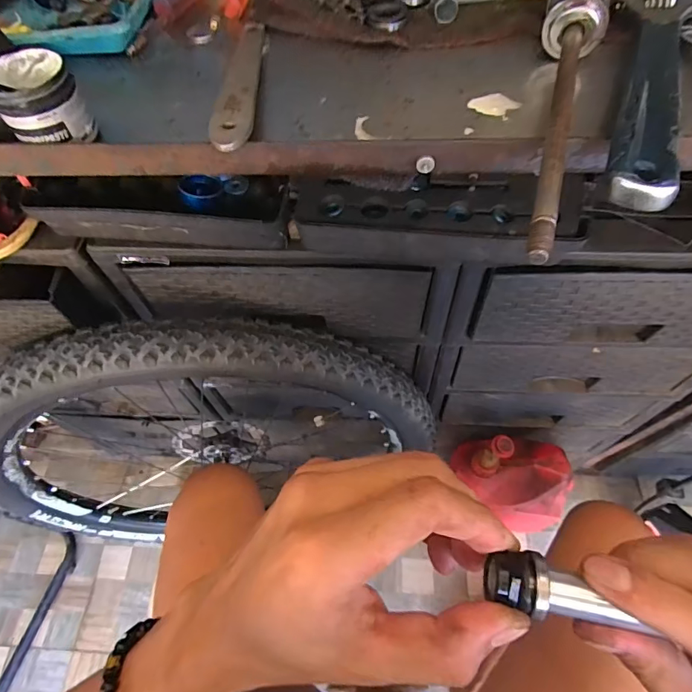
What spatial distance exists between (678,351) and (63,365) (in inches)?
27.29

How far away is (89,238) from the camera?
1.436 ft

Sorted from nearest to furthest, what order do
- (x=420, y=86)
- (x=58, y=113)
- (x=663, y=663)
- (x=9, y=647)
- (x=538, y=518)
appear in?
(x=663, y=663)
(x=58, y=113)
(x=420, y=86)
(x=538, y=518)
(x=9, y=647)

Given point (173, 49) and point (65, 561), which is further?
point (65, 561)

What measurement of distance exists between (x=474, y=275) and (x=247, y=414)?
53.6cm

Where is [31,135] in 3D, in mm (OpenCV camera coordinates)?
(-212, -142, 306)

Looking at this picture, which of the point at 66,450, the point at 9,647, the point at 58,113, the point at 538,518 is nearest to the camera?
the point at 58,113

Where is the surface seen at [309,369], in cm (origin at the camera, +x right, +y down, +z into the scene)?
(-4.1, 2.7, 50.5)

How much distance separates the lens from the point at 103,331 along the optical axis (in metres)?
0.476

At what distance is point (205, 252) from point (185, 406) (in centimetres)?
42.4

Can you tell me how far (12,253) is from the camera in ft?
1.415

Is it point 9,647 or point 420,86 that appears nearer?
point 420,86

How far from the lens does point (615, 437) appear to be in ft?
2.722

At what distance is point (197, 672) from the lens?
202mm

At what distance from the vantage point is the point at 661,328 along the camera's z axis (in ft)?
1.642

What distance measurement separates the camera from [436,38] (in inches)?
14.65

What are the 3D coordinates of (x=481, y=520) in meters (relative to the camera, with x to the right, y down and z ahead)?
(0.053, 0.068, 0.177)

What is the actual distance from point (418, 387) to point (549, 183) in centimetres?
43.7

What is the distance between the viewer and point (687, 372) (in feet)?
1.972

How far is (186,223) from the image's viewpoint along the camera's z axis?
15.91 inches

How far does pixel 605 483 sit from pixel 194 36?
1.168m

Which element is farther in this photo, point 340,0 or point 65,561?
point 65,561

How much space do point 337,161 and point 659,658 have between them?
1.000 ft
